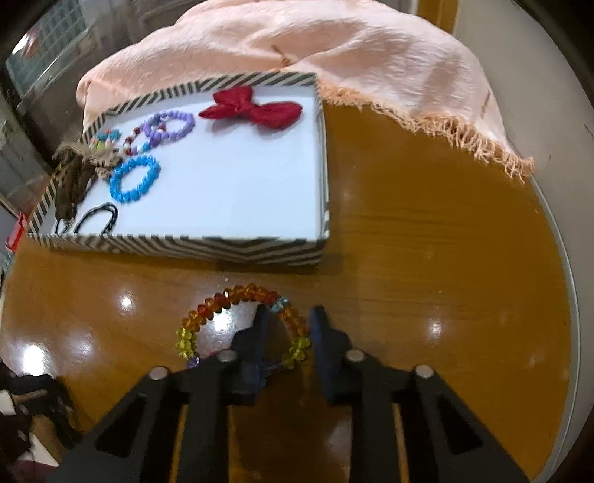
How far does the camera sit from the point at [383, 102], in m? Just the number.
0.223
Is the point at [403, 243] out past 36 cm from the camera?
No.
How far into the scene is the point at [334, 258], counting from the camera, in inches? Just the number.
5.7
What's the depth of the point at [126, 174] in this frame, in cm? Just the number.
19.0
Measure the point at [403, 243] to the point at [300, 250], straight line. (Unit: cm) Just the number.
8.0
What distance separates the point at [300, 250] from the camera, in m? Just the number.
0.119
